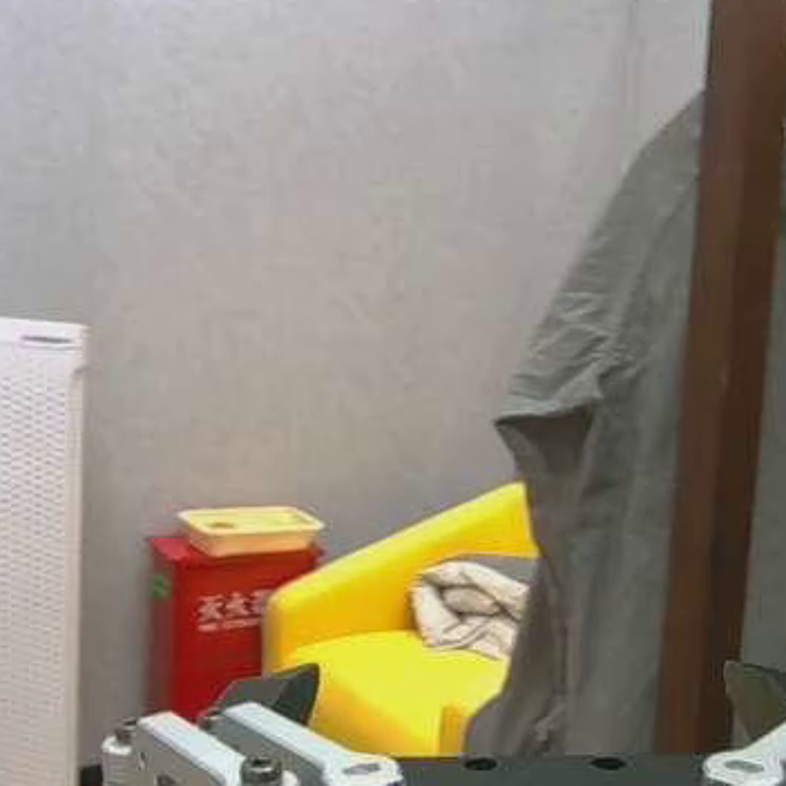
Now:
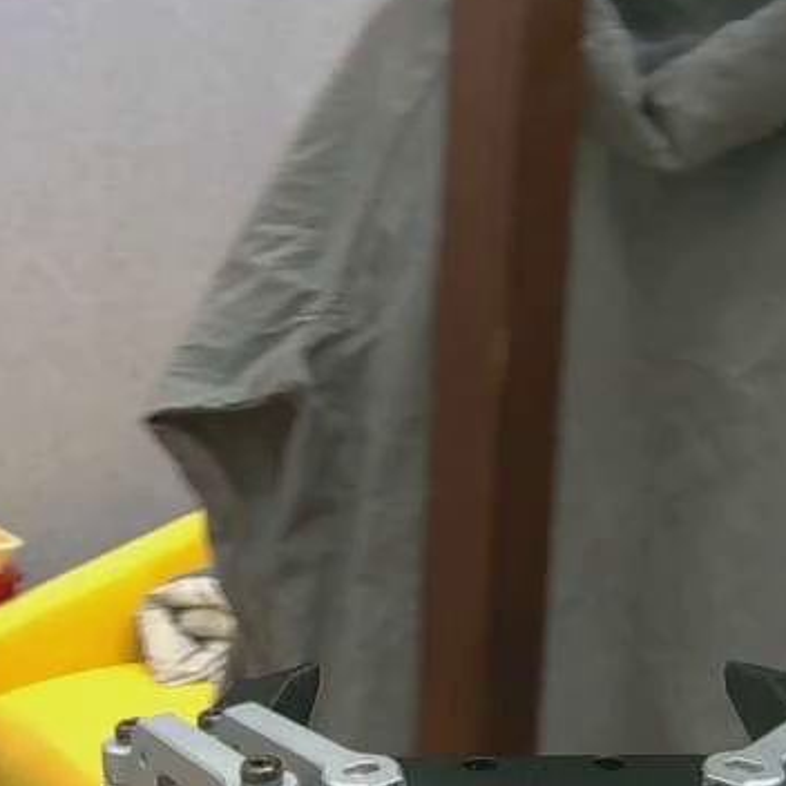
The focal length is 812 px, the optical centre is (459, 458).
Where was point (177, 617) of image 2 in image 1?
[442, 594]
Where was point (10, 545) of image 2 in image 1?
[314, 527]
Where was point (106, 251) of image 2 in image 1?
[389, 285]
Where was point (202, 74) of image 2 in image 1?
[468, 132]
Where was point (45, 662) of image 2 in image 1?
[340, 621]
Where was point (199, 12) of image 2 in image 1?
[468, 80]
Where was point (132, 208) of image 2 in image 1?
[411, 249]
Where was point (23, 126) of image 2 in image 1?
[332, 188]
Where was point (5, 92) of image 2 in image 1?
[321, 162]
